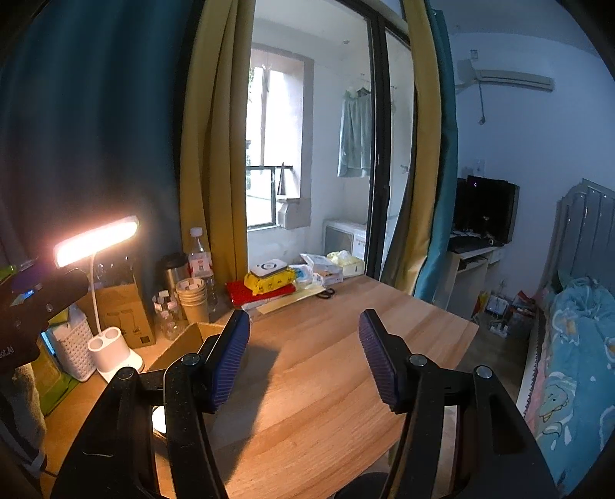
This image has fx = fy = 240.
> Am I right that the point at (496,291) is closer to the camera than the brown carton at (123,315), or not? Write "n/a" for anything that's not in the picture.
Nope
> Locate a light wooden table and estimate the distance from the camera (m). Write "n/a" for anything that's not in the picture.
(327,384), 0.382 meters
